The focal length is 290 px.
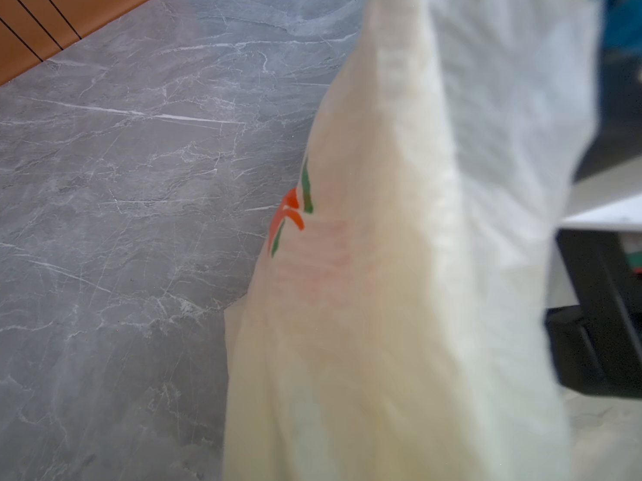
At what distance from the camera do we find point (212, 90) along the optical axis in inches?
14.85

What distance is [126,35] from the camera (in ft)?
1.391

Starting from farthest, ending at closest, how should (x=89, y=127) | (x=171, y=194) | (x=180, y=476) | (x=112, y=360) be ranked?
(x=89, y=127) → (x=171, y=194) → (x=112, y=360) → (x=180, y=476)

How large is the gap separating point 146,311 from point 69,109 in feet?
1.046

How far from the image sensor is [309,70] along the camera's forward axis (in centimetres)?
37.8

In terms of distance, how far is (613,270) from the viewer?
0.292 feet

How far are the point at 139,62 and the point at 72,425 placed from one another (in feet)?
1.439

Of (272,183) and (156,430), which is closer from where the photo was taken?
(156,430)

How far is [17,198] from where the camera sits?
0.338m

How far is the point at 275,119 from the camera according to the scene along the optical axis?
35.5 centimetres

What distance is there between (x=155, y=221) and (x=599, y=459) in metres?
0.438

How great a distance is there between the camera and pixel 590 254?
0.092 metres

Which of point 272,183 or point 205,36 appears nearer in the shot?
point 272,183

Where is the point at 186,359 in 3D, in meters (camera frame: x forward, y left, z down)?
(0.271, 0.130, 0.106)

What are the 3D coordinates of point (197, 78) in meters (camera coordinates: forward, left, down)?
(0.385, 0.174, -0.212)

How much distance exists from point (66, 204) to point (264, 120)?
26.4cm

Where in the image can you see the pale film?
[385, 289]

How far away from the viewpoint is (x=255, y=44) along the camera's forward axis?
40.0 cm
